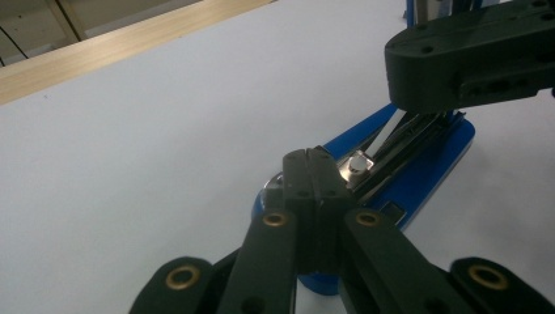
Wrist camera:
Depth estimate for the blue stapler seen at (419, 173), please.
Approximately 140 millimeters.
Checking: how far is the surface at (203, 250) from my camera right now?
Approximately 128 millimeters.
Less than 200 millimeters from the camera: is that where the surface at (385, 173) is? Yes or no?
Yes.
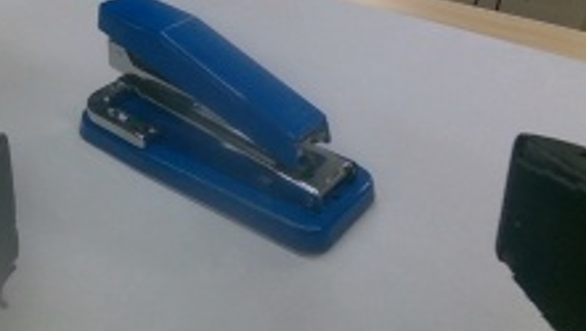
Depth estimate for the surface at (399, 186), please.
Approximately 248 millimeters.
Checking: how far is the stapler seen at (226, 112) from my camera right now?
Approximately 219 millimeters.
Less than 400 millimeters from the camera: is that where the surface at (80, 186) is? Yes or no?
Yes.
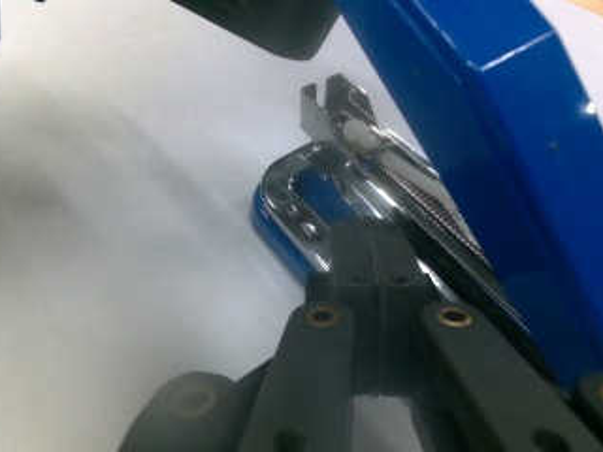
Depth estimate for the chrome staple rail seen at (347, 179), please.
Approximately 115 millimeters.
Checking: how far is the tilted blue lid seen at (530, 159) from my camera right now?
Approximately 60 millimeters.
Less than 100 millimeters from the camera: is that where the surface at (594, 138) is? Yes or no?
Yes.
